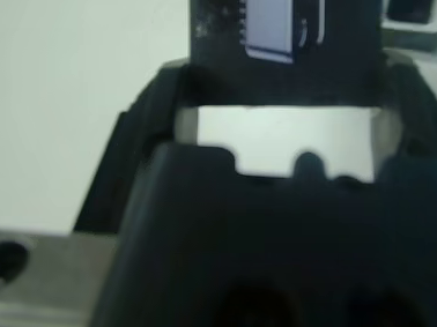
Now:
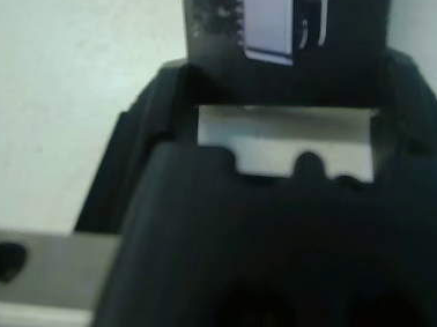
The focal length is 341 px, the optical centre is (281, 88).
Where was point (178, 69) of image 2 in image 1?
on the gripper
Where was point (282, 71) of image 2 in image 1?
moved
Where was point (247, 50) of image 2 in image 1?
moved
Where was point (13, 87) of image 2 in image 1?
hidden
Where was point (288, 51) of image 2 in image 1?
moved
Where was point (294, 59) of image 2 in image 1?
moved
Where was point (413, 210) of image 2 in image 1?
on the gripper
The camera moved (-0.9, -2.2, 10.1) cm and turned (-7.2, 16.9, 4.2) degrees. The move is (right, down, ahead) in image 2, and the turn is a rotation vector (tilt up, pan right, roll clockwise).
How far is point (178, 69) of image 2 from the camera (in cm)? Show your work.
Match in image 1: it moves with the camera, so can't triangulate
Estimated depth: about 9.7 cm
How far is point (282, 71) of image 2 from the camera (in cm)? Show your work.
Match in image 1: it moved, so can't triangulate
Estimated depth: about 10.1 cm
